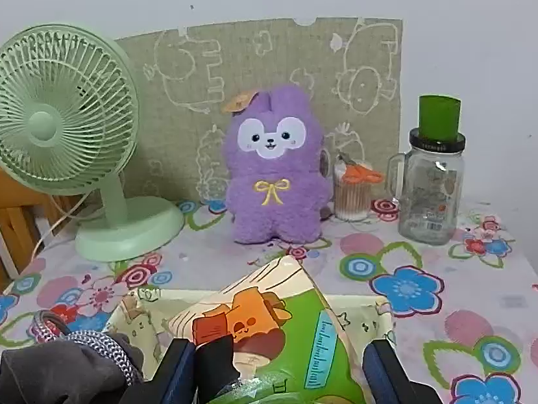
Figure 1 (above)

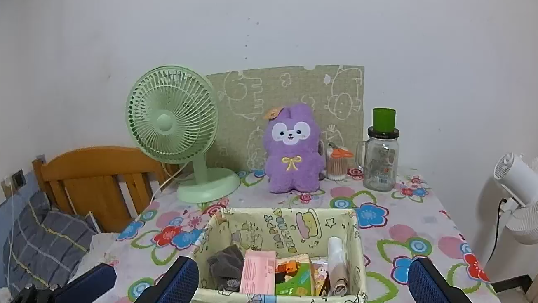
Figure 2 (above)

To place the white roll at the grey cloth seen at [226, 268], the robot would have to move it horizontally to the left in the image.
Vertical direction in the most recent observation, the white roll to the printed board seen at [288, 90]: up.
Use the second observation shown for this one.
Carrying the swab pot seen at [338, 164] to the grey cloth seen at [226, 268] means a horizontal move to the left in the frame.
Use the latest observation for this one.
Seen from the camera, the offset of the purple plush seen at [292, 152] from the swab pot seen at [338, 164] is 11.0 centimetres to the left, 2.3 centimetres up and 5.0 centimetres back.
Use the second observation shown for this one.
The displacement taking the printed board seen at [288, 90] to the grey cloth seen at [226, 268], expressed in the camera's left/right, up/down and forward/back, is 5.2 centimetres to the left, 34.4 centimetres down and 34.9 centimetres back.
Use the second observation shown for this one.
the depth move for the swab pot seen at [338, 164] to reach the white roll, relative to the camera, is closer
